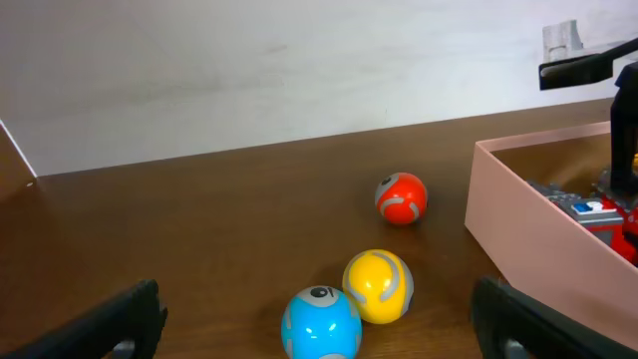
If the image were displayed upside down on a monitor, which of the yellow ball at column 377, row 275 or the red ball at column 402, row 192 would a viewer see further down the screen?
the red ball
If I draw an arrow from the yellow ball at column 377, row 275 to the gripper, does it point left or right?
left
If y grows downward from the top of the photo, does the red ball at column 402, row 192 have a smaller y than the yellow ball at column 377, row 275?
yes
